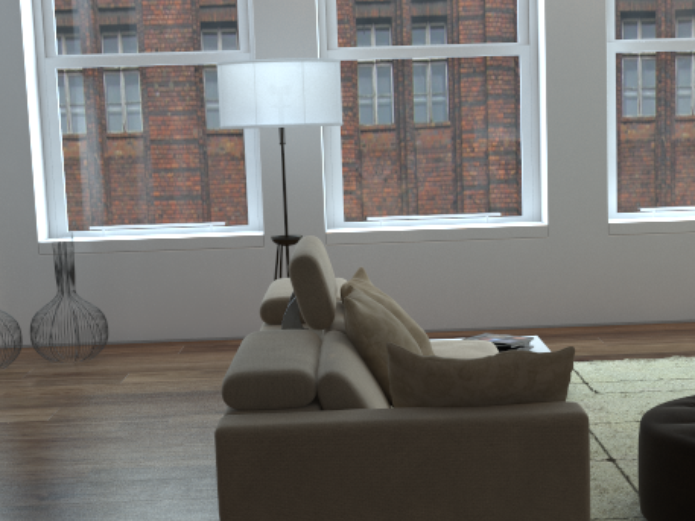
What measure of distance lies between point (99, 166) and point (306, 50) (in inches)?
62.9

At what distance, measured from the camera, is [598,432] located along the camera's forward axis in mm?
5743

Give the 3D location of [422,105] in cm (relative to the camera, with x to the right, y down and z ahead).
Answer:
(50, -103, 900)

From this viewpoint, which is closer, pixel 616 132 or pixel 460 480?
pixel 460 480

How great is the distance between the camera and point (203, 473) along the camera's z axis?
5414 millimetres

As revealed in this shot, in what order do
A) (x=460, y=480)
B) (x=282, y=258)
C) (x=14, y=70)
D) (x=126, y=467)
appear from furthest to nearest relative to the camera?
(x=14, y=70) > (x=282, y=258) > (x=126, y=467) > (x=460, y=480)

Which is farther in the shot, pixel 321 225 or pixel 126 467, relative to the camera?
pixel 321 225

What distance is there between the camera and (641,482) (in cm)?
443

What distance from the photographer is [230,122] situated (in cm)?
758

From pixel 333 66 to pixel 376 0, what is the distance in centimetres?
152

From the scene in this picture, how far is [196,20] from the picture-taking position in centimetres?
898

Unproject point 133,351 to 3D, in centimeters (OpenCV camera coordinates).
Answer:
(-133, 57, 849)

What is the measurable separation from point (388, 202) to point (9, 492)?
433 centimetres

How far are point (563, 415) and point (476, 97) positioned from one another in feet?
18.5

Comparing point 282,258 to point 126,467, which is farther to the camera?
point 282,258

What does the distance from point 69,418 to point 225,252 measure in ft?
7.89

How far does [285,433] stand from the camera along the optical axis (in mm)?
3559

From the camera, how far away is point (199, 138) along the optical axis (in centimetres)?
902

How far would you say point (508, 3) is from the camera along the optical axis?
29.4 feet

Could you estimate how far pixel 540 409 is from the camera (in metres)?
3.62

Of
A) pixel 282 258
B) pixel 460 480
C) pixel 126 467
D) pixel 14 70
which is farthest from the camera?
pixel 14 70

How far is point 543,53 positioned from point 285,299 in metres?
3.95

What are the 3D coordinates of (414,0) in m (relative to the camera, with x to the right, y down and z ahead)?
(0.44, -1.71, 8.97)
